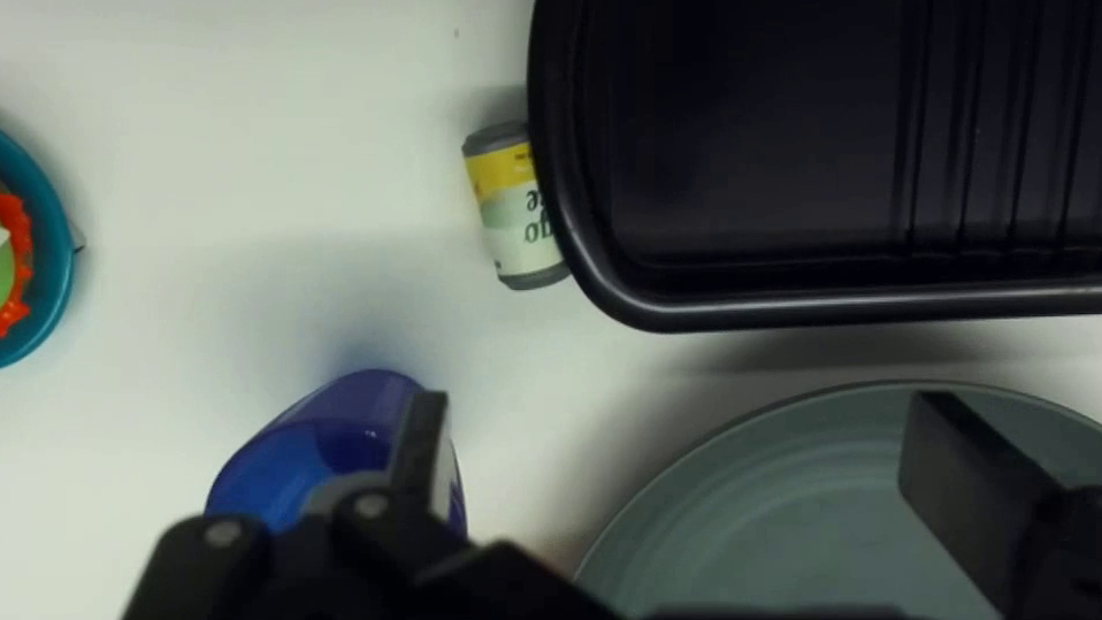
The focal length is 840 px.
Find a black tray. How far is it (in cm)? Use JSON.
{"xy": [888, 107], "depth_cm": 28.6}
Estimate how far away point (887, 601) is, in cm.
34.1
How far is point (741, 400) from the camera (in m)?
0.32
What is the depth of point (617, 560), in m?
0.33
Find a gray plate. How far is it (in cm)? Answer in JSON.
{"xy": [770, 527], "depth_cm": 33.3}
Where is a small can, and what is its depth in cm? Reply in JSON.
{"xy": [499, 153], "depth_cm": 26.9}
